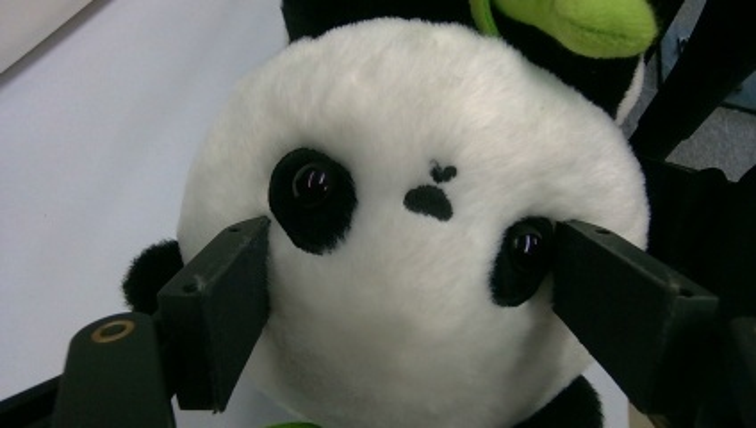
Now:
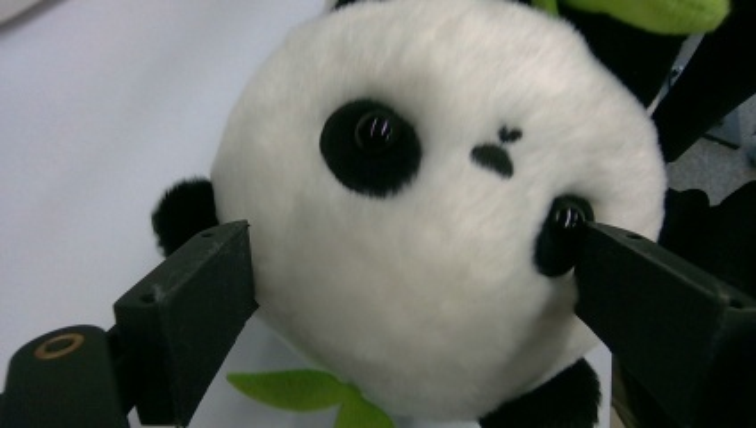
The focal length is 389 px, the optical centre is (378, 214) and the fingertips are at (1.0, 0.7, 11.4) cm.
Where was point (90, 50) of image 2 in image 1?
[75, 102]
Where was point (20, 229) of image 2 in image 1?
[18, 286]
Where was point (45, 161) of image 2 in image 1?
[38, 216]
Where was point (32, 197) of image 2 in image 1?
[28, 253]
